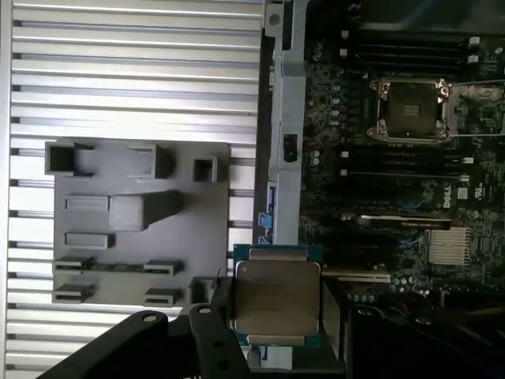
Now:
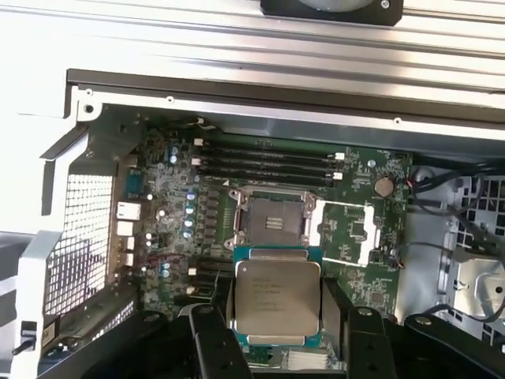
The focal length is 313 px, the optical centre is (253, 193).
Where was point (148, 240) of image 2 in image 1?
hidden
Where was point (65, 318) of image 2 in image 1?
hidden
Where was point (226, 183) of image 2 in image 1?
[365, 76]
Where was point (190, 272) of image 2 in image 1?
[343, 155]
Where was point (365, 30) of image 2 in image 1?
out of view
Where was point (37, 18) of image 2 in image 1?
out of view
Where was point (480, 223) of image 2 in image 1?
out of view
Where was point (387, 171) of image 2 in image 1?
out of view
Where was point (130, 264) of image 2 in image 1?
hidden
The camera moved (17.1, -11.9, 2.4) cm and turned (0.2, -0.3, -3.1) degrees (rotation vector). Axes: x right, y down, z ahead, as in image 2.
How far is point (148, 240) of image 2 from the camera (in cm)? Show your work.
Match in image 1: hidden, so can't triangulate
Depth ≈ 34.1 cm
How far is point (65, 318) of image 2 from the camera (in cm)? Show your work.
Match in image 1: hidden, so can't triangulate
Depth ≈ 24.0 cm
